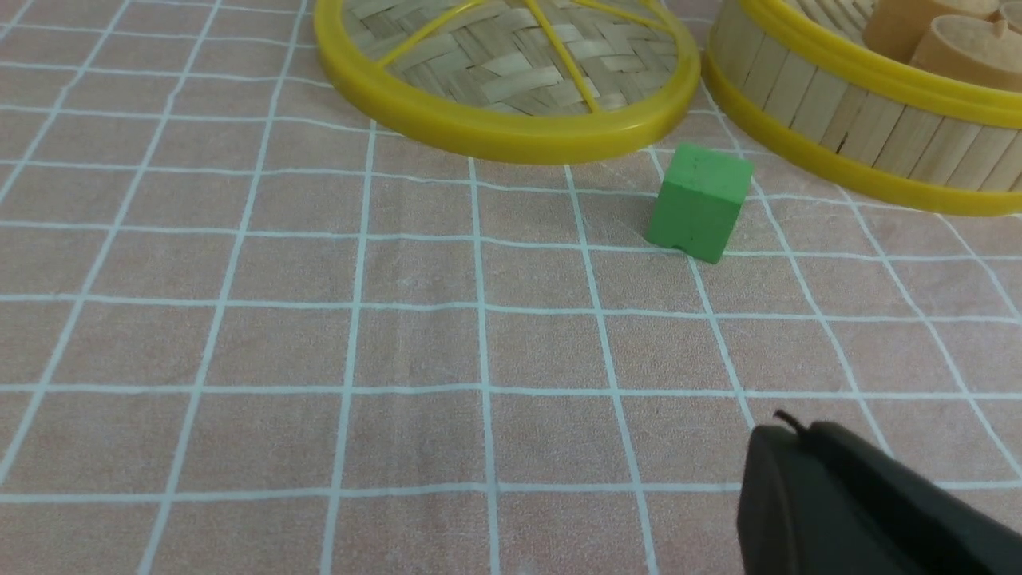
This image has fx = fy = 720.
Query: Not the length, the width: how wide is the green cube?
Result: It measures about 1.4 in.
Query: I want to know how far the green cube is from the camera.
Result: About 12.1 in from the camera.
